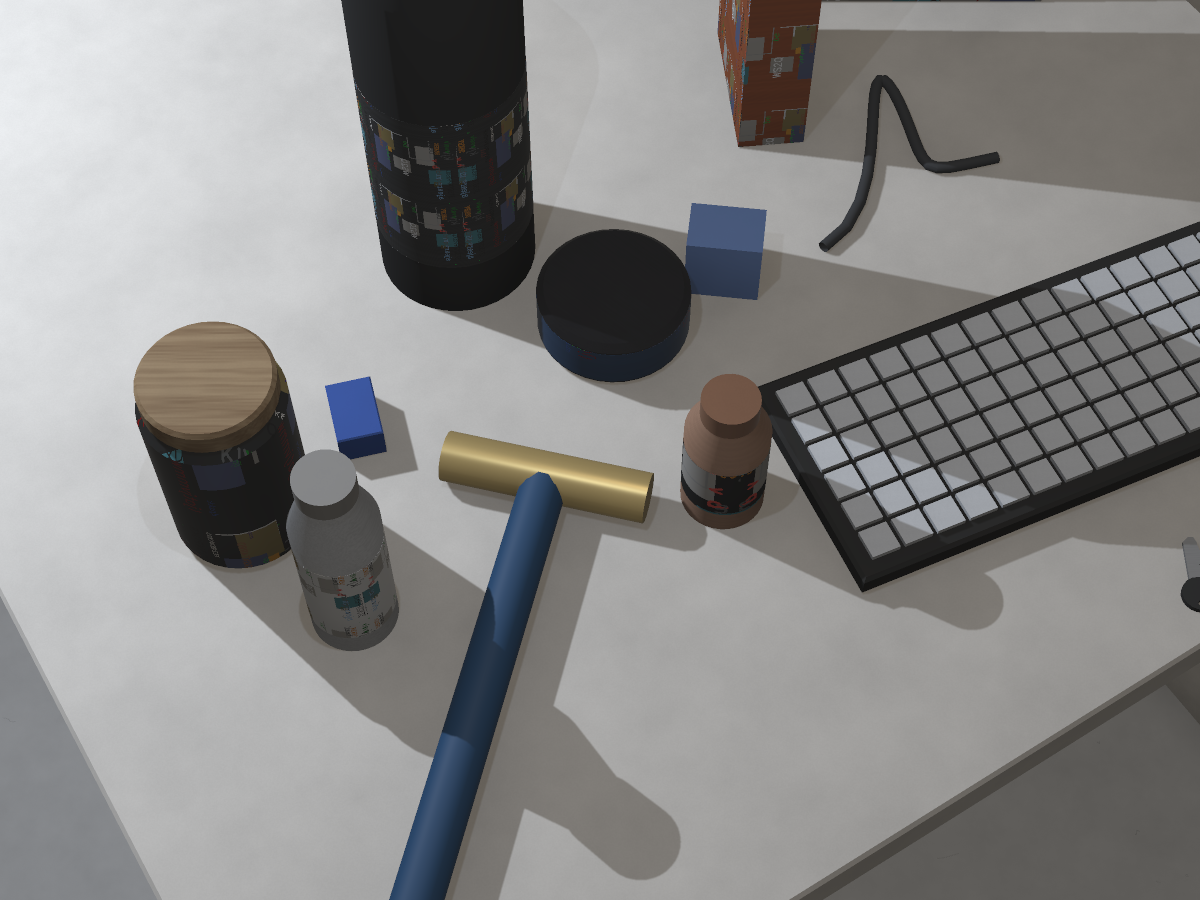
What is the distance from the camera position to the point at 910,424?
1038 millimetres

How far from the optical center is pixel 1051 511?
1017 millimetres

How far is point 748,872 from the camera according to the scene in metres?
0.922

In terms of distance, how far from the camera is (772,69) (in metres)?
1.104

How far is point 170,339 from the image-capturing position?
0.931 meters

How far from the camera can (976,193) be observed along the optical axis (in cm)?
114.0

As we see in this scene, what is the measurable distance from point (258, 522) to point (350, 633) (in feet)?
0.236

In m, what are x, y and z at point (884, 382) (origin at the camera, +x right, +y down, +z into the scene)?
(0.154, -0.036, 1.052)

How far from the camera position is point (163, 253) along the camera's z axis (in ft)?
3.668

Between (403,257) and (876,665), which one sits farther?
(403,257)

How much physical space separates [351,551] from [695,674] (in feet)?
0.624

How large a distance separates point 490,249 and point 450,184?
2.52 inches

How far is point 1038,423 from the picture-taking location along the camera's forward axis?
3.406 feet

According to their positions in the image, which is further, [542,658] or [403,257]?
[403,257]

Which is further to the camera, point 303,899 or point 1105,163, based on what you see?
point 1105,163

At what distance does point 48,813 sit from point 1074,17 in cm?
125.7

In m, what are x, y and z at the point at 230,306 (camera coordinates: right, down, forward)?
(-0.208, -0.081, 1.098)
